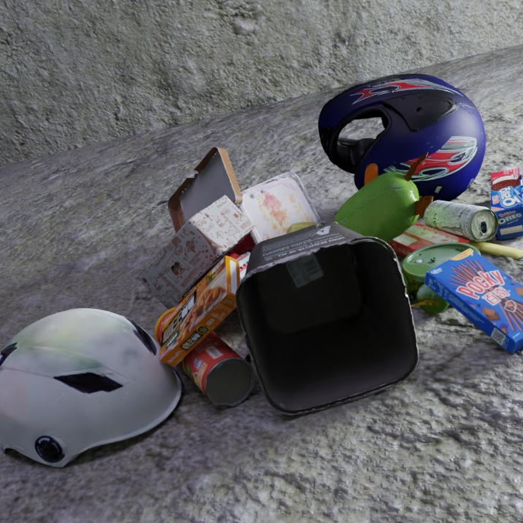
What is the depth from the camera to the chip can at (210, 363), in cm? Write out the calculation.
Edges: (164, 312), (245, 399)
Physical span across the view ≈ 16.8 cm
Apparent span = sqrt((245 - 164)^2 + (399 - 312)^2) = 119 px
Focal length ≈ 670 px
Distance from the camera = focal length * physical span / apparent span = 670 * 16.8 / 119 = 94.6 cm
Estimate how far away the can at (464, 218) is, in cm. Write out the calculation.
Edges: (423, 213), (497, 228)
Physical span across the view ≈ 12.9 cm
Apparent span = sqrt((497 - 423)^2 + (228 - 213)^2) = 76 px
Distance from the camera = focal length * physical span / apparent span = 670 * 12.9 / 76 = 113.7 cm
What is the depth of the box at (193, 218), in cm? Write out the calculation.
Edges: (237, 180), (147, 287)
Physical span across the view ≈ 24.4 cm
Apparent span = sqrt((237 - 147)^2 + (287 - 180)^2) = 140 px
Distance from the camera = focal length * physical span / apparent span = 670 * 24.4 / 140 = 116.8 cm
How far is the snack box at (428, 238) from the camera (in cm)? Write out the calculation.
Edges: (397, 255), (467, 239)
Physical span across the view ≈ 12.3 cm
Apparent span = sqrt((467 - 397)^2 + (255 - 239)^2) = 72 px
Distance from the camera = focal length * physical span / apparent span = 670 * 12.3 / 72 = 114.5 cm
